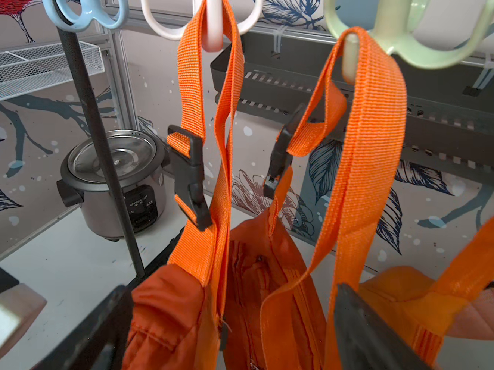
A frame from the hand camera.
Q1. Vertically, in the tool's frame, how far is it from the tool tip's line to the coarse woven strap at (377, 118)? Report lengths in m. Roughly is fine.
A1. Up 0.05 metres

Q2. Vertically, in the tool's frame, how far is it from the tool tip's line to the light-blue hook? Report lengths in m. Roughly is fine.
A2. Up 0.09 metres

Q3. What forward advance puts the fingertips level with the coarse woven strap at (377, 118)? Report lengths in m. Roughly is fine.
A3. 0.06 metres

Q4. Teleop check — nudging the hand 0.37 metres forward, would it still be short of the light-blue hook? Write 1 for yes and 0 for no.
A4. 0

Q5. Is the target, the coarse woven strap at (377, 118), left or right of where the fingers are?
A5. Right

